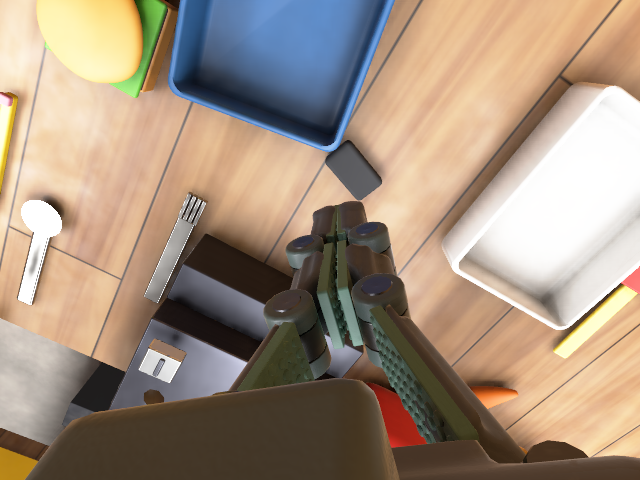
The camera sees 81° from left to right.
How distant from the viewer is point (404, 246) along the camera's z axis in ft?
1.187

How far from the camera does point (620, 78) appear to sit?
28.8 cm

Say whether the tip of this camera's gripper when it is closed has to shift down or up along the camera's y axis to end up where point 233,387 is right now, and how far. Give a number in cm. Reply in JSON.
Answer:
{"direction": "down", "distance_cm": 3.4}

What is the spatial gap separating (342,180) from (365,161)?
25 mm

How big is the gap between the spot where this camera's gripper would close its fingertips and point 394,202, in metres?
0.184

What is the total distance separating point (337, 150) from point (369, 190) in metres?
0.044

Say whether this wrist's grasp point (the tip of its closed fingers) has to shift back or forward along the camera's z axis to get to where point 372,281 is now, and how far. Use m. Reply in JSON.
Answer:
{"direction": "back", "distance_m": 0.059}

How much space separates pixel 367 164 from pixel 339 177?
1.01 inches

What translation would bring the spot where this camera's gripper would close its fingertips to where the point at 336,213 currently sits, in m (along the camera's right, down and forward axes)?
(-0.003, -0.013, 0.001)

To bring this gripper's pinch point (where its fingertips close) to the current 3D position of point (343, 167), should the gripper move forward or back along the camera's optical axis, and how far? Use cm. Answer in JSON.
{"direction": "forward", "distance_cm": 14.5}

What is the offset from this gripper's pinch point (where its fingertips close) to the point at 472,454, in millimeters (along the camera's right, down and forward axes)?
(10, 27, -122)

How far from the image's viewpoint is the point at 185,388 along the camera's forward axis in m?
0.338

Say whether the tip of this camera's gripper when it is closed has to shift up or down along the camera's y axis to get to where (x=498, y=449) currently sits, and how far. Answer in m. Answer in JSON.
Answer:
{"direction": "down", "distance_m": 0.036}

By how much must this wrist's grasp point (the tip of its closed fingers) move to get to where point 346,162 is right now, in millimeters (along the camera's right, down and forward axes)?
(12, -66, 143)

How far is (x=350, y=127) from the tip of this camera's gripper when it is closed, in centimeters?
17.3

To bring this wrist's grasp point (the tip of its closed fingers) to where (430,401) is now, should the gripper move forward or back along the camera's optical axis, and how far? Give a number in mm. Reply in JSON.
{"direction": "back", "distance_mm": 97}

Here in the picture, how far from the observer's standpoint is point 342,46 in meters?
0.286

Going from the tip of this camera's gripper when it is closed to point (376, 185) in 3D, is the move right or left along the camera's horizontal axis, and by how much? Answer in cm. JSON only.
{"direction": "right", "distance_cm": 3.8}

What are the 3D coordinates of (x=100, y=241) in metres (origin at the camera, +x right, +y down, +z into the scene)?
(-0.220, 0.002, 0.379)

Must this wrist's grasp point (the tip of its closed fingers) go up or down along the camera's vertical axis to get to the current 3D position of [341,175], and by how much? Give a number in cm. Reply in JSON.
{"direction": "up", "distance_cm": 5.6}
